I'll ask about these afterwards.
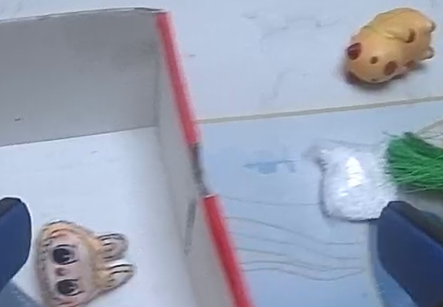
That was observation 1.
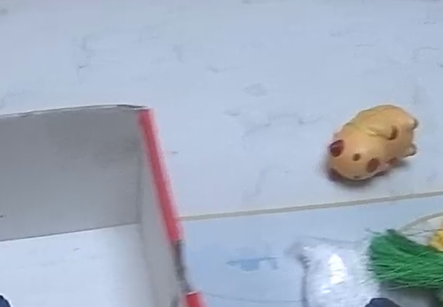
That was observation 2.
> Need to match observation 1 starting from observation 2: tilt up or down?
down
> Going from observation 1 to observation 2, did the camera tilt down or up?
up
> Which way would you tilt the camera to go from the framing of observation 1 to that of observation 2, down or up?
up
